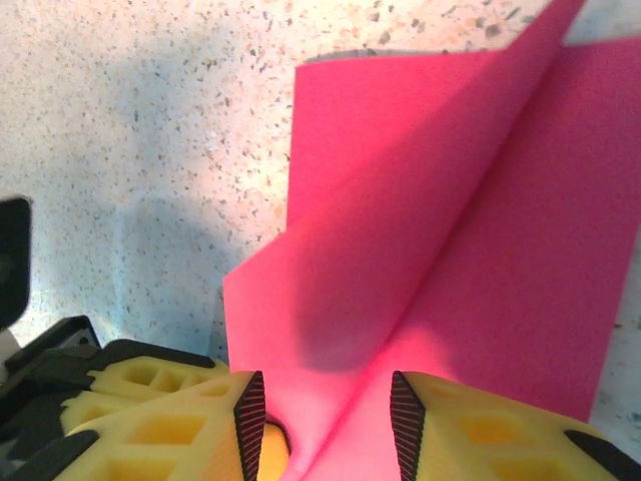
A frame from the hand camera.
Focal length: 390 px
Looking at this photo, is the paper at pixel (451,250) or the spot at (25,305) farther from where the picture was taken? That's the spot at (25,305).
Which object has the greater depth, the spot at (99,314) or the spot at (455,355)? The spot at (99,314) lies farther out.
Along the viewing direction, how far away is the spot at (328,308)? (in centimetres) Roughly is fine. About 12 cm from the camera.
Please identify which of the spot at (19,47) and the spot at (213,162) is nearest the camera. Looks like the spot at (213,162).
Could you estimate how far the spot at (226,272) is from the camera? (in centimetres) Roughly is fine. It's about 16 cm away.
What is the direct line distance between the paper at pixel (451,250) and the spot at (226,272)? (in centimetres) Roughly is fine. Close to 9 cm.
